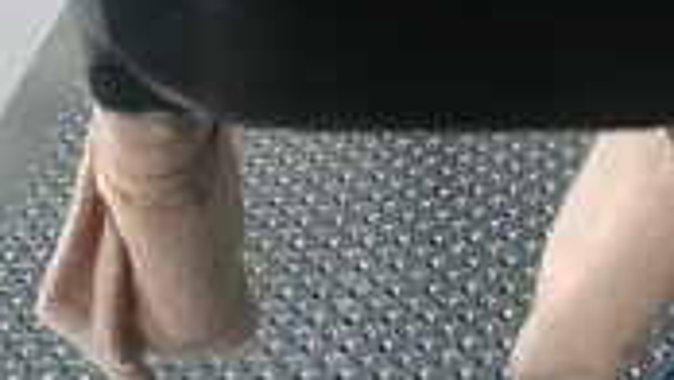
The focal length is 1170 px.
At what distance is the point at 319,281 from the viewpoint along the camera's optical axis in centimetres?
63.6

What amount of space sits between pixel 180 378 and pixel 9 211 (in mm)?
208

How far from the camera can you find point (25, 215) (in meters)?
0.735

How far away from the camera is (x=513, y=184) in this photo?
67.2 cm

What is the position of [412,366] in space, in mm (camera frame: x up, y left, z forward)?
(-87, -37, 576)

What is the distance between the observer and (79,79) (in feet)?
2.799

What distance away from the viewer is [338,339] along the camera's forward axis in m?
0.600

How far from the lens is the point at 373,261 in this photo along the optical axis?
0.641 meters

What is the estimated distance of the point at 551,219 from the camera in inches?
25.25

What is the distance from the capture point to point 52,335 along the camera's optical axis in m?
0.640

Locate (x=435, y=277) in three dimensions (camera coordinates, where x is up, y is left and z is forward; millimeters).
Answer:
(-46, -53, 623)

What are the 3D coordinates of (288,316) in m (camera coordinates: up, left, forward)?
(-0.067, 0.026, 0.620)

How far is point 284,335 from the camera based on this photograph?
60.8 centimetres
